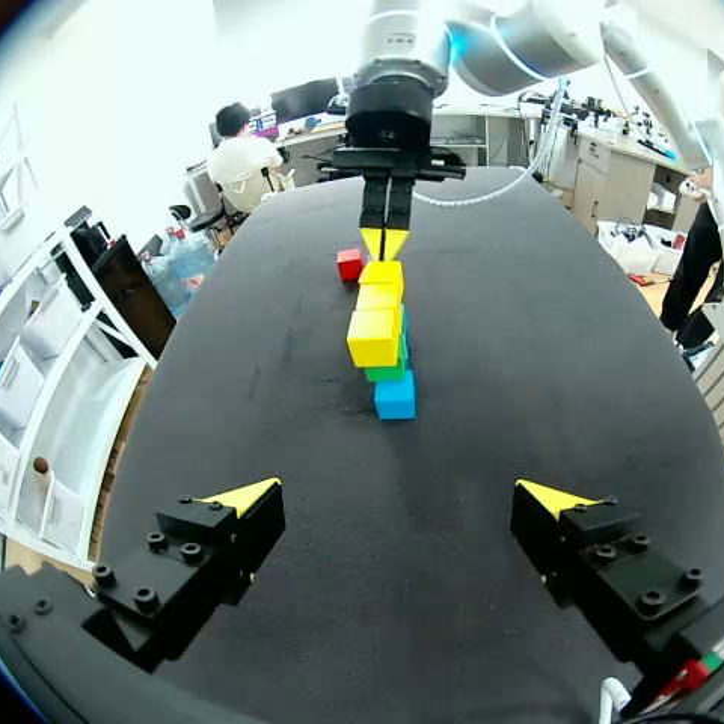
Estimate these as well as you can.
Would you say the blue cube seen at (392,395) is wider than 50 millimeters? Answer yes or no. no
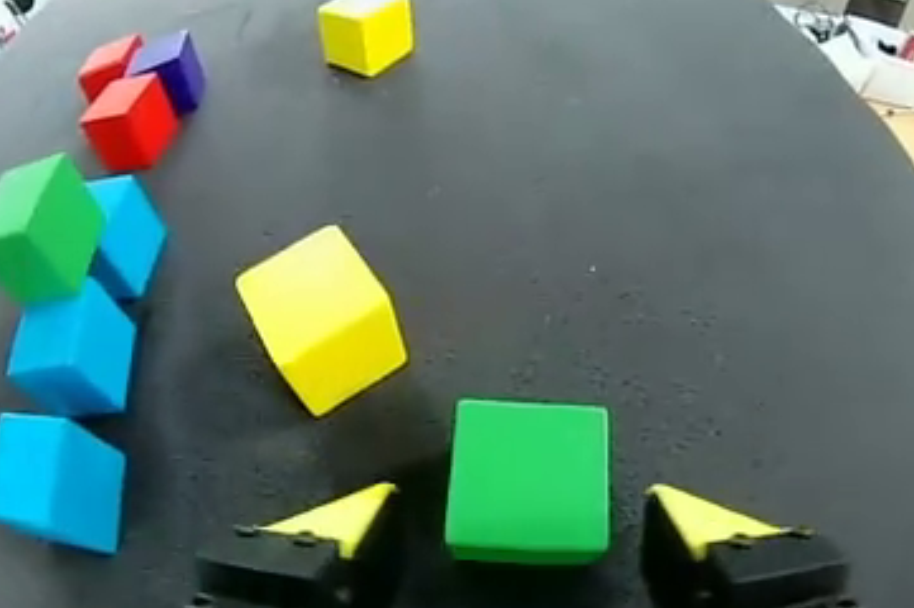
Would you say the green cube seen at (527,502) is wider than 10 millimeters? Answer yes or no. yes
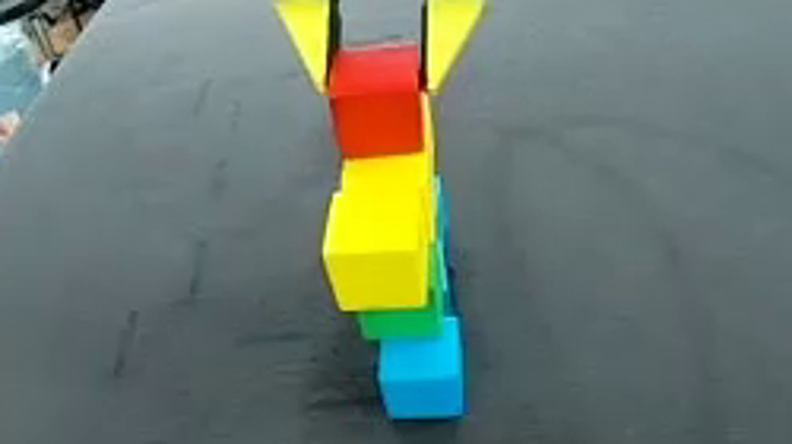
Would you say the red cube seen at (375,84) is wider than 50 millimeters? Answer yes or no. no
